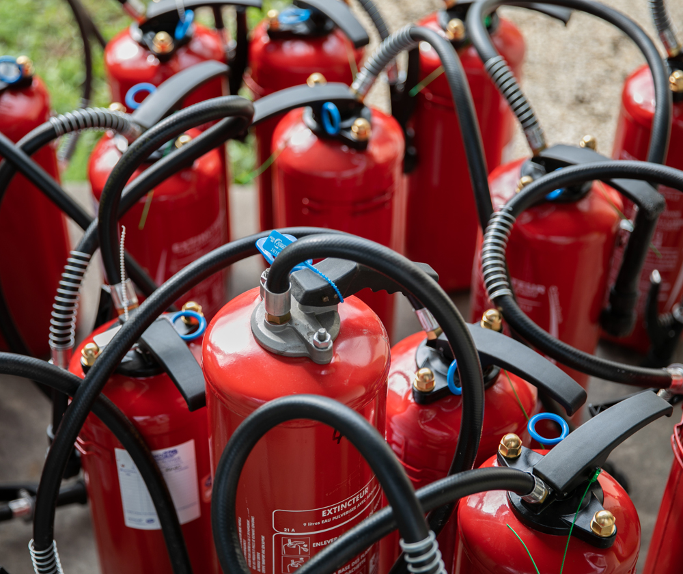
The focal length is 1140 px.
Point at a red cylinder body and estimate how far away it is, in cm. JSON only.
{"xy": [453, 160], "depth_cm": 164.9}
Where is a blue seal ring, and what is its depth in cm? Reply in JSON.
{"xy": [548, 417], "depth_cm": 107.6}
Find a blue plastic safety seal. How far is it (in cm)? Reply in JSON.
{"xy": [279, 245], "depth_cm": 95.6}
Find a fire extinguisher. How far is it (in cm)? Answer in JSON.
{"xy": [174, 198], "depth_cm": 140.1}
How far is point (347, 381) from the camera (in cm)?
95.0
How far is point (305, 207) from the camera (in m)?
1.41
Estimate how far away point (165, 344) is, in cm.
111.0
